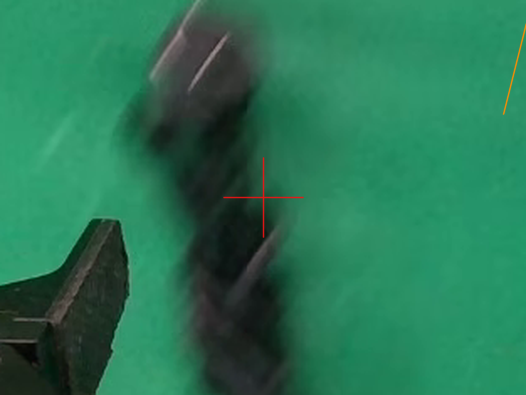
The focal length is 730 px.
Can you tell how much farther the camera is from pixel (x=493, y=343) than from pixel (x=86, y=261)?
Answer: ~13.8cm
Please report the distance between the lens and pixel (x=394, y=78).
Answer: ~27.6cm
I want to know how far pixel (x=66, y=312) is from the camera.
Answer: ~12.5cm
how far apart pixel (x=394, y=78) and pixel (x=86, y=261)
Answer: ~16.9cm
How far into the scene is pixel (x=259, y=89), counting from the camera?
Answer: ~27.9cm
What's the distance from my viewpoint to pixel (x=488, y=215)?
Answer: ~27.6cm
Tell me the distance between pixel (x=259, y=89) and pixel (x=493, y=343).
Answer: ~13.3cm
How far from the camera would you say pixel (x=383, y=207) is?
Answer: ~27.8cm
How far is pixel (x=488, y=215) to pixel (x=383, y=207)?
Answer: ~4.0cm
